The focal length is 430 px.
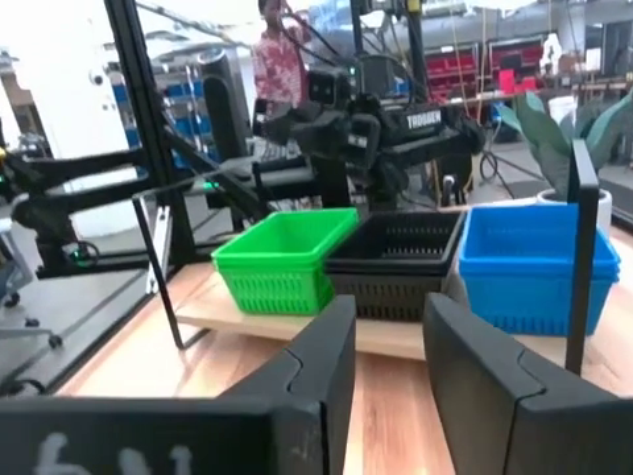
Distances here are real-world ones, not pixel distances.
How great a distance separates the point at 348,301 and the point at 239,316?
0.39 meters

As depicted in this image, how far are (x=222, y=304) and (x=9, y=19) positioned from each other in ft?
12.62

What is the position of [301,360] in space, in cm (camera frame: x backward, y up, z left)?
(-6.9, -2.0, 0.2)

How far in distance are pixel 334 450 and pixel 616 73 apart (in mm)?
4486

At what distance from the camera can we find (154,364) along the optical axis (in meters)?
0.48

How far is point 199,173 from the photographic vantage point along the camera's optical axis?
2.389 ft

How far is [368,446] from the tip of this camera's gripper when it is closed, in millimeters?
252

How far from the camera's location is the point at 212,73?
1682 mm

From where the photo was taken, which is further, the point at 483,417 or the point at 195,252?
the point at 195,252

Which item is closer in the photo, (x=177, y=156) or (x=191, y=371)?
(x=191, y=371)

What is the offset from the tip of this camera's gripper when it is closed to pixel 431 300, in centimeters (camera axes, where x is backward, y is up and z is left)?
(0.9, 0.4, -0.9)

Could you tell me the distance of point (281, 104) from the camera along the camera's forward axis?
0.59 meters

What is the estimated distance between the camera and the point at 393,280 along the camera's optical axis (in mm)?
365

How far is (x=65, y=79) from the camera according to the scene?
3413 mm

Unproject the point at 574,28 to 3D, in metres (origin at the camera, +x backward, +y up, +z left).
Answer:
(-3.397, 1.752, -2.159)

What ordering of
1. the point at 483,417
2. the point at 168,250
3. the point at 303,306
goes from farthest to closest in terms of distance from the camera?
the point at 168,250
the point at 303,306
the point at 483,417

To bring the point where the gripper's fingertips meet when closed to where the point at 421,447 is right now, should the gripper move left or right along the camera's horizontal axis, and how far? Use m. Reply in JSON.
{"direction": "right", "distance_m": 0.058}

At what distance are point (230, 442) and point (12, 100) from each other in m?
4.16

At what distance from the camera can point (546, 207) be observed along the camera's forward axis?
16.86 inches

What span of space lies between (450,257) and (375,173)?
361 mm

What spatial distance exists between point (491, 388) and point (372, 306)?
13.04 inches

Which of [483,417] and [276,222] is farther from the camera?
[276,222]

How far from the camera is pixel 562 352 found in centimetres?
31.3

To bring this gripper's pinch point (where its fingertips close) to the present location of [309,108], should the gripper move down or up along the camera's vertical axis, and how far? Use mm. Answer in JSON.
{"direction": "up", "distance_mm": 195}

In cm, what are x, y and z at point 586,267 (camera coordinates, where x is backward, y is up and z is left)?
(-26.4, -1.9, -17.6)

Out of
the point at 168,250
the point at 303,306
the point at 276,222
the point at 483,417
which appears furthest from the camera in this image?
the point at 168,250

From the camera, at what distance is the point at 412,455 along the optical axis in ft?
0.99
